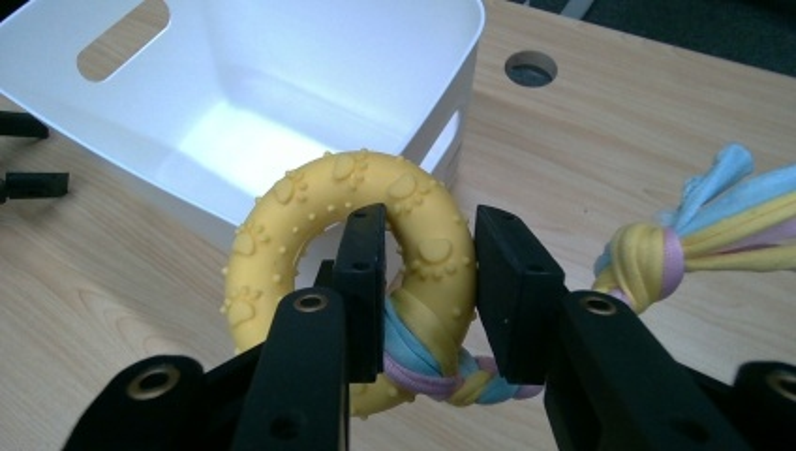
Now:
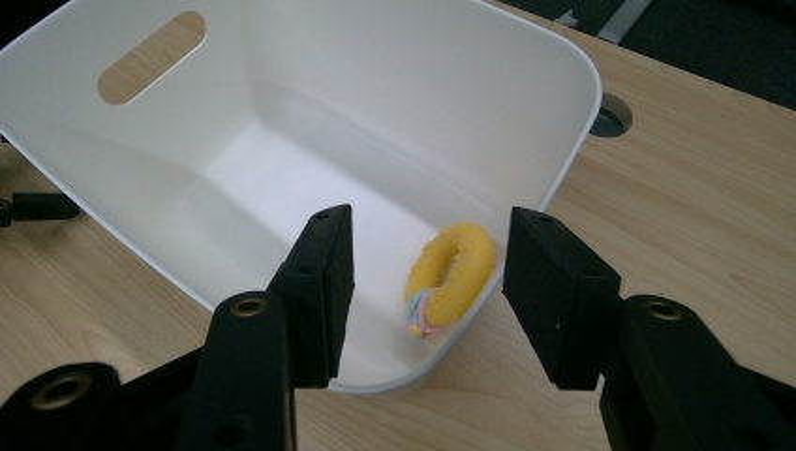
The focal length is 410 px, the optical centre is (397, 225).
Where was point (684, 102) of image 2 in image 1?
[601, 52]
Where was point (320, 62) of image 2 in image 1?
[274, 41]
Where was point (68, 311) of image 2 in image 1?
[63, 274]
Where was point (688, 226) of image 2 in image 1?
[607, 153]
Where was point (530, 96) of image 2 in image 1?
[442, 38]
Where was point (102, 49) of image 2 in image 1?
[77, 31]
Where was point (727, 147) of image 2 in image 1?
[639, 86]
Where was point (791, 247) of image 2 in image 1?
[693, 162]
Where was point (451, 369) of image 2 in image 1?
hidden
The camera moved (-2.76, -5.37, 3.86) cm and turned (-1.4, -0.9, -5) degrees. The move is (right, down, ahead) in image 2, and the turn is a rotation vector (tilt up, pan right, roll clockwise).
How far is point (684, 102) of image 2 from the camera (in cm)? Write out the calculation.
Match in image 1: (601, 52)
Lens distortion: small
With the camera's turn undone = (601, 52) rotated by (1.4, 0.9, 5) degrees = (626, 58)
Disparity in x = 626 - 684 = -58 px
Pixels from centre = 626 - 397 = 229 px
Depth = (focal length × move right - pixels from centre × move ahead) / disparity = (410 × (-2.76) - 229 × 3.86) / (-58) = (-1131.6 - 883.94) / (-58) = -2015.54 / (-58) = 34.8 cm
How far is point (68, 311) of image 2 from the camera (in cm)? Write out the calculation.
Match in image 1: (63, 274)
Lens distortion: small
With the camera's turn undone = (63, 274) rotated by (1.4, 0.9, 5) degrees = (72, 235)
Disparity in y = 235 - 311 = -76 px
Pixels from centre = 235 - 225 = 10 px
Depth = (focal length × move down - pixels from centre × move ahead) / disparity = (410 × (-5.37) - 10 × 3.86) / (-76) = (-2201.7 - 38.6) / (-76) = -2240.3 / (-76) = 29.5 cm
